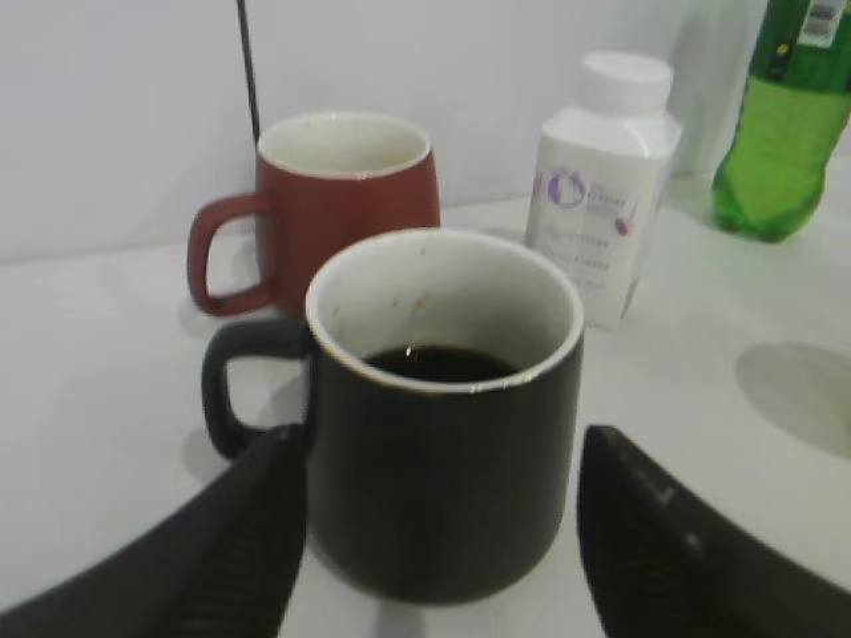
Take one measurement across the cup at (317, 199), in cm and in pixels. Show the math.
Actual size ≈ 12.6 cm
Edges: (189, 284), (422, 131)
Apparent size = √((422 − 189)² + (284 − 131)²) = 279 px
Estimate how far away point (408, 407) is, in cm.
16.1
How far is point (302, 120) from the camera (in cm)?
32.0
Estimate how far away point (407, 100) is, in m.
0.386
